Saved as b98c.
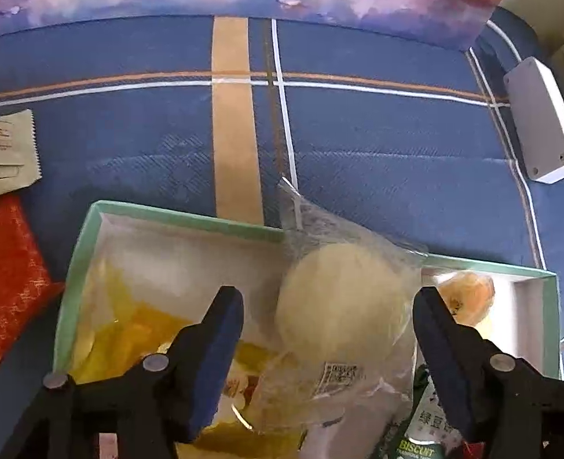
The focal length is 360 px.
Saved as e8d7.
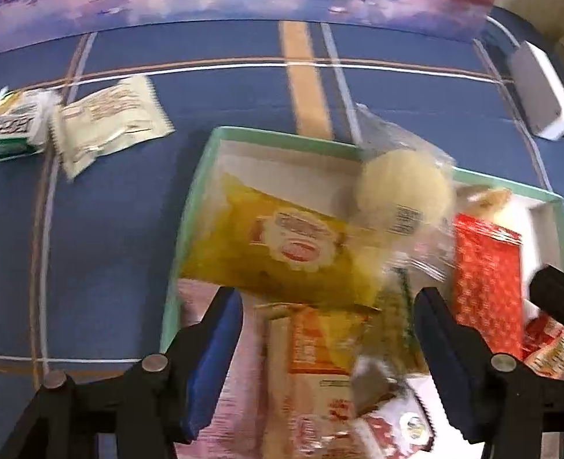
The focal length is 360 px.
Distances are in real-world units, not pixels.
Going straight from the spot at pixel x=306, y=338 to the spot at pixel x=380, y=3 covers 32.6 centimetres.
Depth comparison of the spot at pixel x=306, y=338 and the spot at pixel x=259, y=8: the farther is the spot at pixel x=259, y=8.
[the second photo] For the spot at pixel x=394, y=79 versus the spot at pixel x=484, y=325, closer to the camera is the spot at pixel x=484, y=325.
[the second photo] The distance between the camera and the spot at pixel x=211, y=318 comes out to 10.1 centimetres.
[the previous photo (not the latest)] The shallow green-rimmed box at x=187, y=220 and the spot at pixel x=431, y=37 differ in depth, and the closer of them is the shallow green-rimmed box at x=187, y=220.
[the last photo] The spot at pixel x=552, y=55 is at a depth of 38.4 centimetres.
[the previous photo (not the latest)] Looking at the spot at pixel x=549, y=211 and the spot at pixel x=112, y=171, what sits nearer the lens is the spot at pixel x=112, y=171.
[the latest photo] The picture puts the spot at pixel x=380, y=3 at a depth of 30.0 centimetres.
